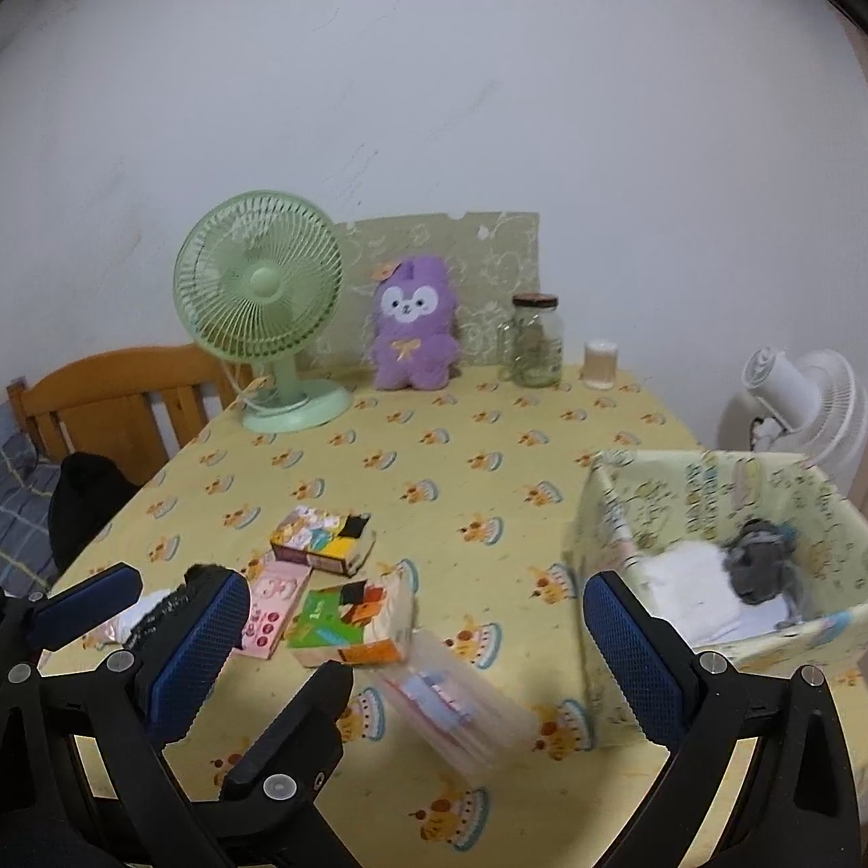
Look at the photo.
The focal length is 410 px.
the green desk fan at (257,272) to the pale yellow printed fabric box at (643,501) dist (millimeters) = 440
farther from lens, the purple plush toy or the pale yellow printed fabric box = purple plush toy
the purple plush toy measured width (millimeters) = 122
